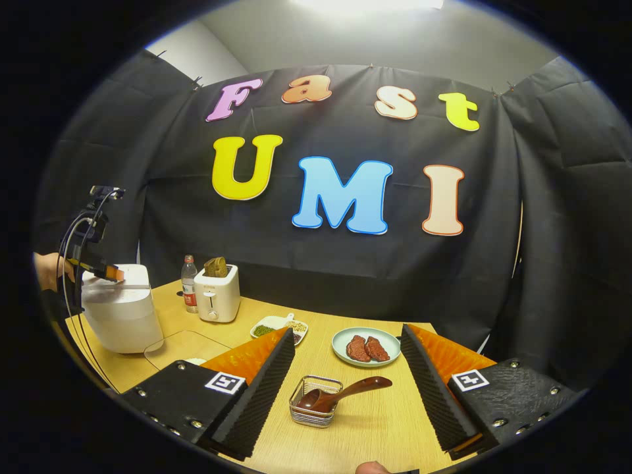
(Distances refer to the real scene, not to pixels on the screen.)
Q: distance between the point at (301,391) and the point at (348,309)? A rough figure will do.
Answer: about 0.47 m
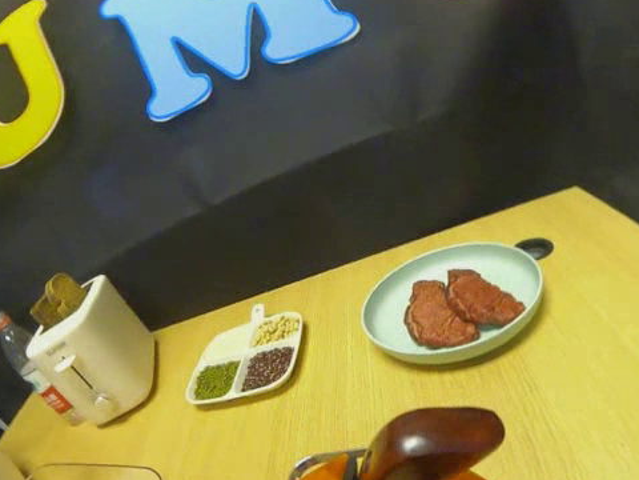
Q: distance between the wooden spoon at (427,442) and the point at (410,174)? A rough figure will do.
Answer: about 0.55 m
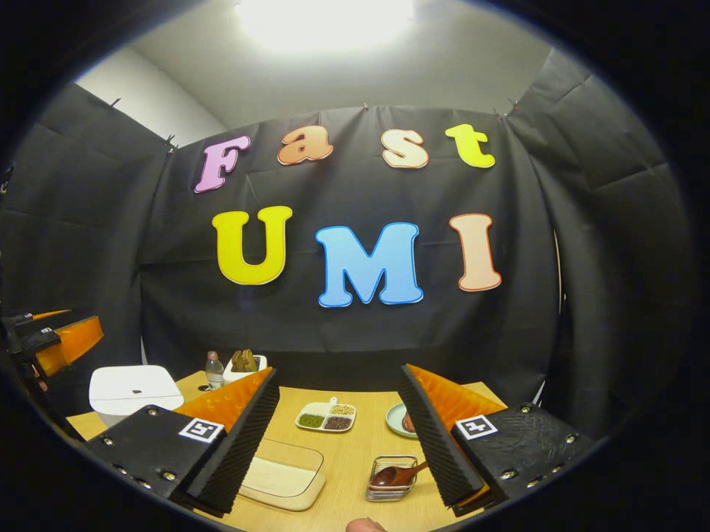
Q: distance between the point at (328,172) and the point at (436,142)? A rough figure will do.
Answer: about 0.49 m
